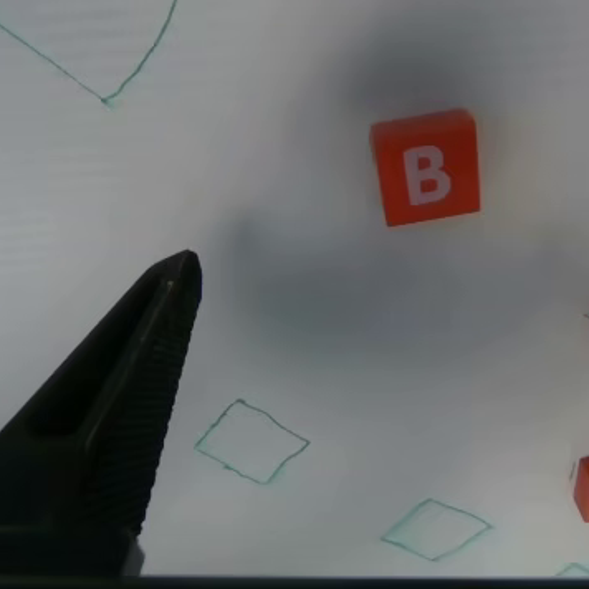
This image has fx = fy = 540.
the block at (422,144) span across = 2.9 centimeters
